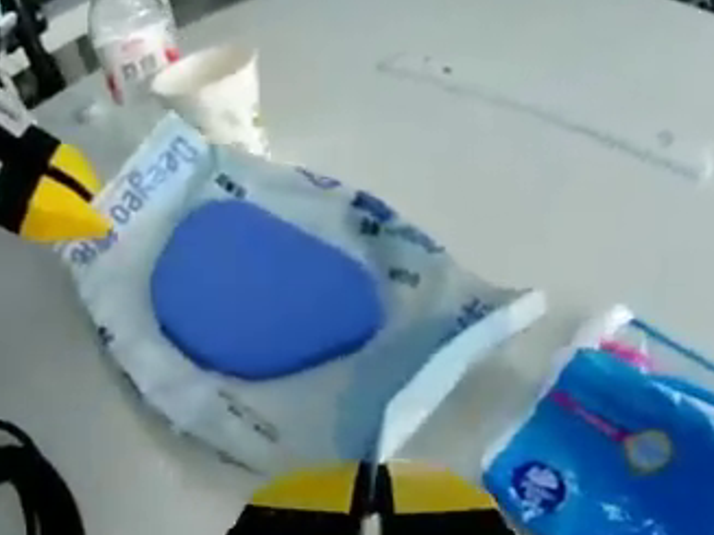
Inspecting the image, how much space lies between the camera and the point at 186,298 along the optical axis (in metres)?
0.191

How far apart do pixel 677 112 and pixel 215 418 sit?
40.8cm

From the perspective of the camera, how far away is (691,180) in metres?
0.250

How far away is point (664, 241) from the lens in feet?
0.717

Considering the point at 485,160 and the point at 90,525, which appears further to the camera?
the point at 485,160

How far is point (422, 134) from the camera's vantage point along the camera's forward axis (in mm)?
315

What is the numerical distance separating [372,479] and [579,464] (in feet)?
0.282

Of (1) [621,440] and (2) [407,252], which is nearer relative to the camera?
(1) [621,440]

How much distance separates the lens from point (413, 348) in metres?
0.159

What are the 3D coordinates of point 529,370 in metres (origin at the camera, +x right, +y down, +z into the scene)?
(0.072, 0.043, 0.182)

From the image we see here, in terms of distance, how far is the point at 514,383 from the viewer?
0.586 feet

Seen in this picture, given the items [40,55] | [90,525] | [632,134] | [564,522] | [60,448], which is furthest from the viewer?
[40,55]

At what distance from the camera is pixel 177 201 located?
0.745 ft

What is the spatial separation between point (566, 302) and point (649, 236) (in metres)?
0.076

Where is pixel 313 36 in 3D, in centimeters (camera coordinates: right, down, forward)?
(-5.3, -27.7, 50.4)

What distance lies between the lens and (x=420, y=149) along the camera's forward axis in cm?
30.2

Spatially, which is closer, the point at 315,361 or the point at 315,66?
the point at 315,361

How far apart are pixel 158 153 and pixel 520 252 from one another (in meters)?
0.194

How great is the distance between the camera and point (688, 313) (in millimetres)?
185

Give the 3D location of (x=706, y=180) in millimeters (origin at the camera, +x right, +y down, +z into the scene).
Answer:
(241, -59, 248)

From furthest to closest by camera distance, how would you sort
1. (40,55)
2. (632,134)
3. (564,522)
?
(40,55)
(632,134)
(564,522)

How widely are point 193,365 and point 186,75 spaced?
0.663 feet

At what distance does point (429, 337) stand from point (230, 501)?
0.099 m
